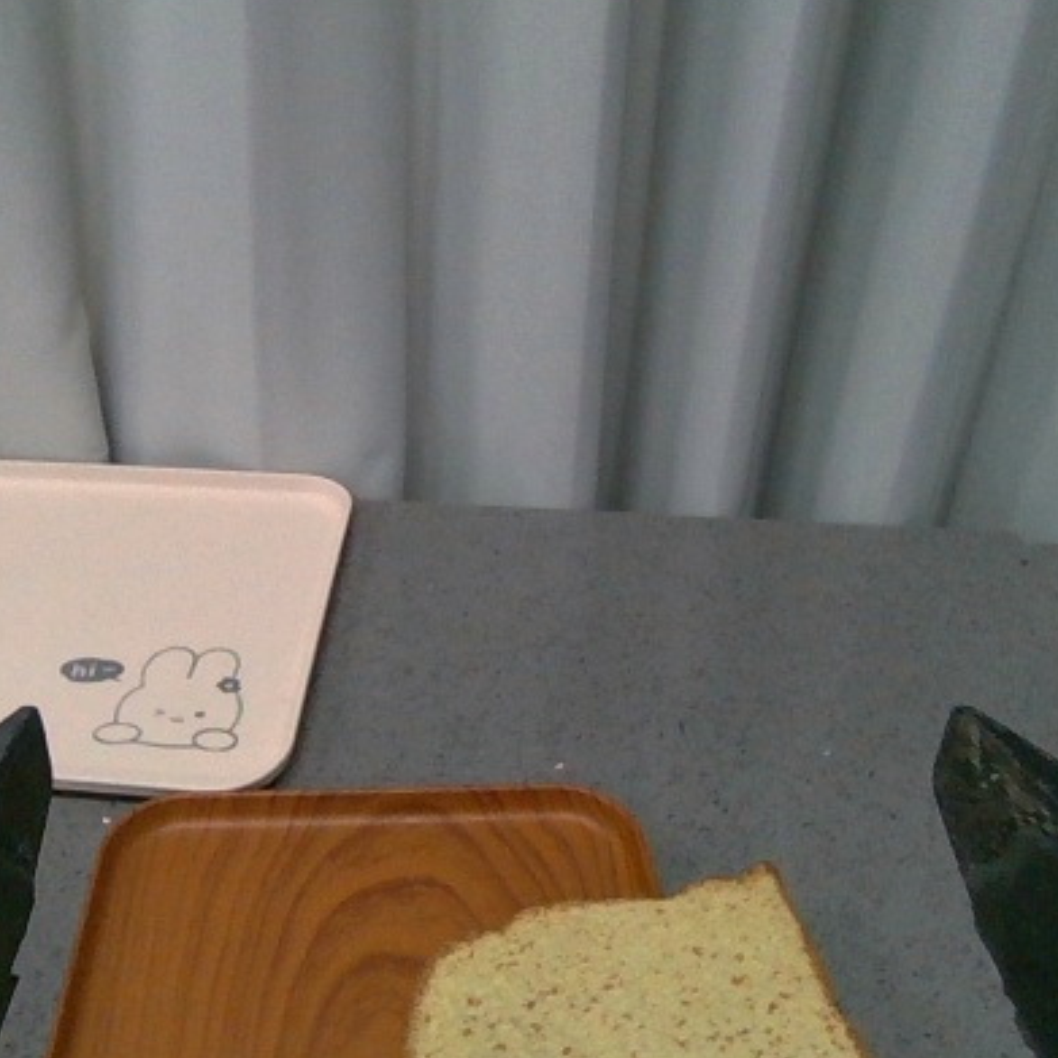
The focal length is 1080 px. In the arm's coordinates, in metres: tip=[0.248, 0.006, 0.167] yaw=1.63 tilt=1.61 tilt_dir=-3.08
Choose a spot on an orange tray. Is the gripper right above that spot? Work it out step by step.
Orange tray: pixel (288, 940)
Where the gripper would land: below the picture
Gap right in the picture ≈ -0.053 m
Gap up in the picture ≈ 0.207 m
Picture right, in the arm's axes = (cos(yaw), sin(yaw)) = (cos(1.63), sin(1.63)) = (-0.059, 0.998)
Picture up, in the arm's axes = (-sin(yaw), cos(yaw)) = (-0.998, -0.059)
Move = gap right * picture right + gap up * picture up = -0.053 * (-0.059, 0.998) + 0.207 * (-0.998, -0.059) = (-0.203, -0.065) m
Target = tip + move = (0.248, 0.006) + (-0.203, -0.065) = (0.045, -0.059) m
Distance to move = sqrt((-0.203)^2 + (-0.065)^2) = 0.213 m
Lined up (within 0.02 m)? 0.213 >= 0.02, so no
